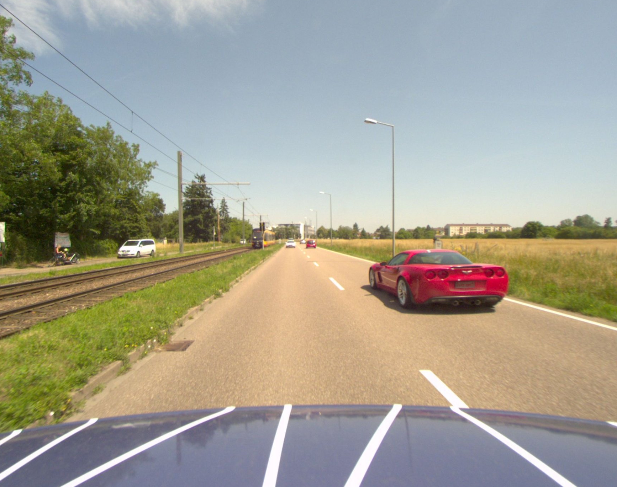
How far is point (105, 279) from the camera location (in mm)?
13846

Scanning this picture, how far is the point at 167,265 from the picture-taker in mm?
21188

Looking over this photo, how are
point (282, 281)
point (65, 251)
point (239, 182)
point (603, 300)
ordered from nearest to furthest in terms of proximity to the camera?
point (603, 300)
point (282, 281)
point (65, 251)
point (239, 182)

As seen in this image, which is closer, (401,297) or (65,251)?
(401,297)

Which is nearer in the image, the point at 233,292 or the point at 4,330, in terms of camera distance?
the point at 4,330

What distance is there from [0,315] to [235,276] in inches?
274

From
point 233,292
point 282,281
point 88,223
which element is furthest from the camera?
point 88,223

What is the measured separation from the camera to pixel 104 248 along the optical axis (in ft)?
102

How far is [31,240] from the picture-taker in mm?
23123

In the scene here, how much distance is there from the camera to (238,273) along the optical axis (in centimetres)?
1375

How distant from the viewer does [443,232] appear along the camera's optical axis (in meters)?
13.7

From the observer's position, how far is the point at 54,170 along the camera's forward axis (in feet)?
63.5

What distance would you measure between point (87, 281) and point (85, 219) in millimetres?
16312

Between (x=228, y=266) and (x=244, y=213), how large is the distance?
208 feet

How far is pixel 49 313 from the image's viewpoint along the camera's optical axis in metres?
7.91

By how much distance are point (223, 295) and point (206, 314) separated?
2.07 meters

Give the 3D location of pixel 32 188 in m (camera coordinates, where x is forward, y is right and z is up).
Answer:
(21.69, -19.59, 3.91)

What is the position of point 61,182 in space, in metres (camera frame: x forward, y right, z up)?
(23.92, -19.24, 4.72)

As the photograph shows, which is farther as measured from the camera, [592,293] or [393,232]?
[393,232]

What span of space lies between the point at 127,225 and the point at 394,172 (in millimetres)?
28169

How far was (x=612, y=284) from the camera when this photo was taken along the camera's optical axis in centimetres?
780

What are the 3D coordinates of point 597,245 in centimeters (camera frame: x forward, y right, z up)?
(2367, 1984, -16)

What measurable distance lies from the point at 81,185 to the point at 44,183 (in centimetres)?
357
